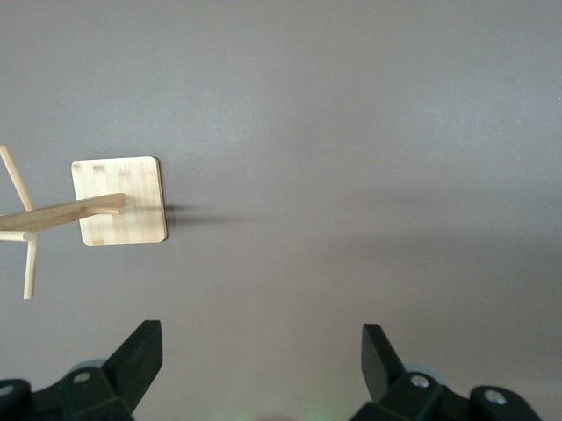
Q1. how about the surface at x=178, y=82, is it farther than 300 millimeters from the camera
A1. Yep.

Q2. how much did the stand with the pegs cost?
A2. can't tell from a photo

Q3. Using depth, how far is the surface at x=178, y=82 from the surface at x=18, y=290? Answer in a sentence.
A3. Taking depth into account, the surface at x=178, y=82 and the surface at x=18, y=290 are 522 millimeters apart.

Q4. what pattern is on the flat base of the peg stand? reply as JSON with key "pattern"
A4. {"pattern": "wood grain"}

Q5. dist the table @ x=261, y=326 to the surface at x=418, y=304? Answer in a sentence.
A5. The direct distance between the table @ x=261, y=326 and the surface at x=418, y=304 works out to 308 millimeters.

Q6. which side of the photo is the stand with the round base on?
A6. left, but its base is squarish

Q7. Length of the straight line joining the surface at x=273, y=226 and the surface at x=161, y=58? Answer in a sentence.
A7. The direct distance between the surface at x=273, y=226 and the surface at x=161, y=58 works out to 357 millimeters.

